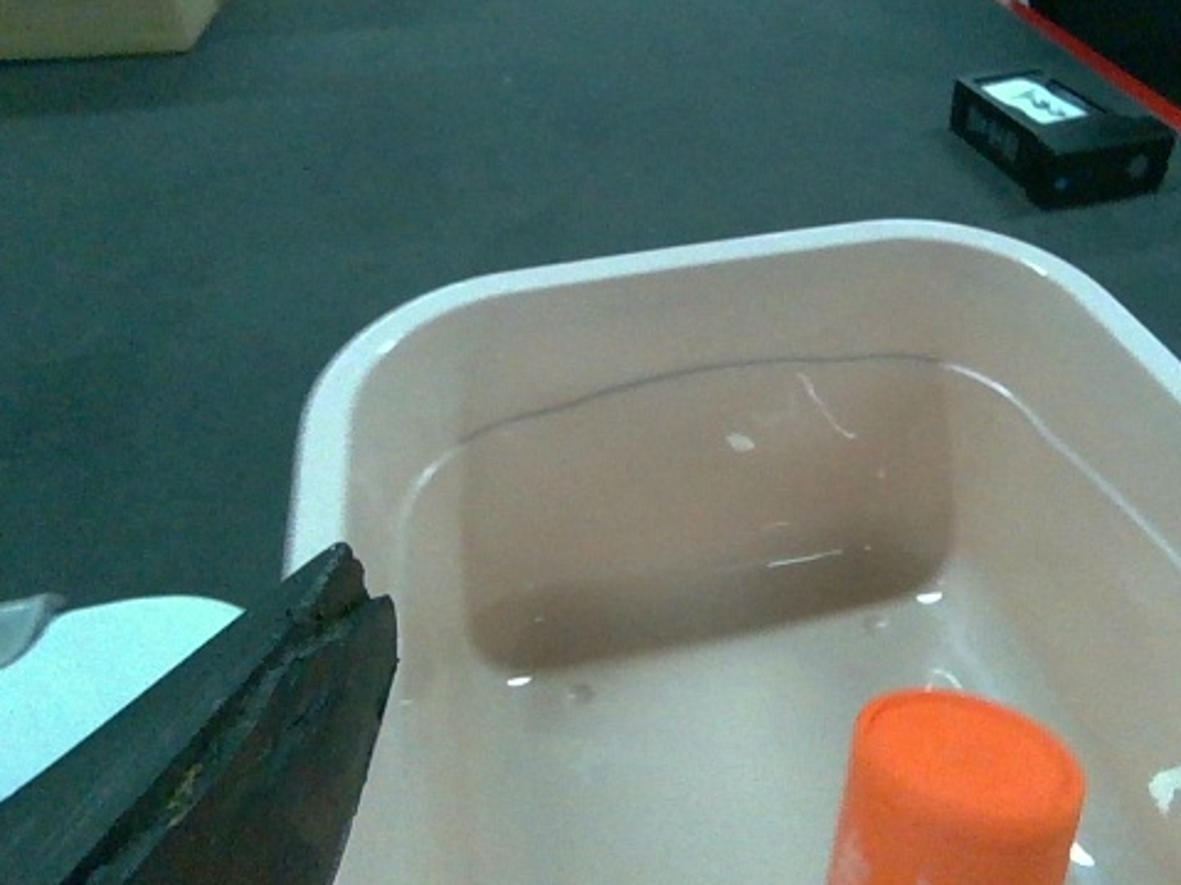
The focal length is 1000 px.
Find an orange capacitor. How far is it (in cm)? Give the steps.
Pixel: (945, 814)
Edges: (843, 803), (1070, 846)
Size in pixels = sqrt((1070 - 843)^2 + (846 - 803)^2) = 231 px
Physical size: about 4.7 cm
Depth = focal length * physical size / size in pixels = 1000 * 4.7 / 231 = 20.3 cm
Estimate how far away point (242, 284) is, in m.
0.582
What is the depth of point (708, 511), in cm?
36.4
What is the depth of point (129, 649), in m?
0.364
